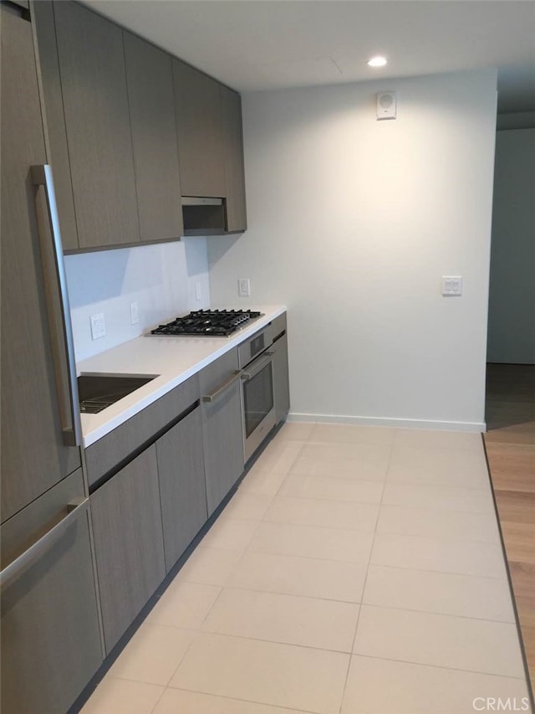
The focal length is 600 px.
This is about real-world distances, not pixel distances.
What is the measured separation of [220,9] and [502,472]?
284 cm

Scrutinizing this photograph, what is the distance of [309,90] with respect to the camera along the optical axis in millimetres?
3973

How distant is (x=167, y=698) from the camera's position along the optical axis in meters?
2.01

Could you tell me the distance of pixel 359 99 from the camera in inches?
154

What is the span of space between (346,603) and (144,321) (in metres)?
1.92

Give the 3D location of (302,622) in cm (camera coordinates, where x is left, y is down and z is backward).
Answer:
(-14, 104, -235)

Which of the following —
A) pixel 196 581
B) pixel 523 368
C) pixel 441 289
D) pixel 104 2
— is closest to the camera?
pixel 104 2

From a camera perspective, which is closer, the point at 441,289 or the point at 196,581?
the point at 196,581

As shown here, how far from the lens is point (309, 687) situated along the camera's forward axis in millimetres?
2021

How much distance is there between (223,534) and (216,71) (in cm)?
254

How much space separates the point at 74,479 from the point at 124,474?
32cm

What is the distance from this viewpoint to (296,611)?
2.42m

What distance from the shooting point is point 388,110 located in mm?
3846

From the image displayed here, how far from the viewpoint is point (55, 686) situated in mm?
1742

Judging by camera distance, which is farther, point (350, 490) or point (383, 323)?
point (383, 323)

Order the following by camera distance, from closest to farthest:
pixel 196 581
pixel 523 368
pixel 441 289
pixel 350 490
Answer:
pixel 196 581
pixel 350 490
pixel 441 289
pixel 523 368

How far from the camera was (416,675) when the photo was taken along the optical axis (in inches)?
80.6

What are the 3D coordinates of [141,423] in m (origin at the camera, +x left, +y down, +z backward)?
(0.47, 0.25, -2.23)

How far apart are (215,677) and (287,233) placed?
2.95 meters

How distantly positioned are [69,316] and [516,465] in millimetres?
2922

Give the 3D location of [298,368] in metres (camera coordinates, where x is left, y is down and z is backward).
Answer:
(-0.23, 0.09, -4.47)

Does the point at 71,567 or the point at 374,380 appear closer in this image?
the point at 71,567

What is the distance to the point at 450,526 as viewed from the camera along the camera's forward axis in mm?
3000
